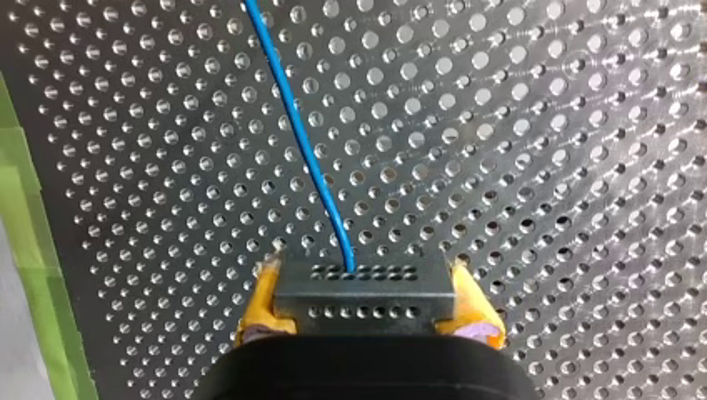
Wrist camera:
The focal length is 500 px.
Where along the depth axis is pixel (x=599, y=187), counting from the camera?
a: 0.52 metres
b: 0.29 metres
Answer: b
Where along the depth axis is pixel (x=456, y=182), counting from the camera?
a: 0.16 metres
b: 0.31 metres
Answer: b
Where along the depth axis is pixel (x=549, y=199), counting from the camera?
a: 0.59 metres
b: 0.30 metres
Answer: b
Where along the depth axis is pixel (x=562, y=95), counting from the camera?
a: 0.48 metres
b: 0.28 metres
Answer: b
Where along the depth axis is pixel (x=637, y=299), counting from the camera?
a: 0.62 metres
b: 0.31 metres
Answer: b
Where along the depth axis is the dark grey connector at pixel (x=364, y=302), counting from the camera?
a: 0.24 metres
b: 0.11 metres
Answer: b
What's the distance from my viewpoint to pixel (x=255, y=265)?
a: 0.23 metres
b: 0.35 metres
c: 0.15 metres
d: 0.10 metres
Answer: b
